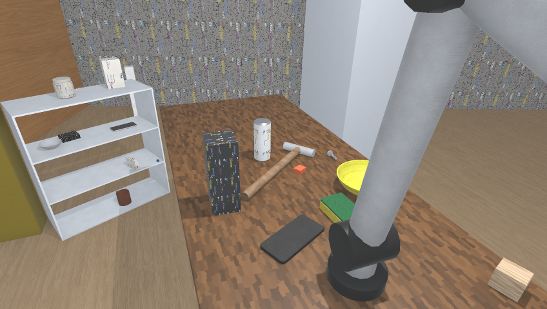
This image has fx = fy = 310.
The camera's distance to the hammer at (x=277, y=168) is greater than its distance to pixel (x=438, y=257) by 26.9 cm.
The range from the camera to the can at (x=262, y=139) is 95.9 cm.
From the camera's viewpoint, the farther of the phone at (x=291, y=239) and pixel (x=308, y=35) is pixel (x=308, y=35).
From the lens, the block at (x=510, y=279) is about 55.7 cm away.
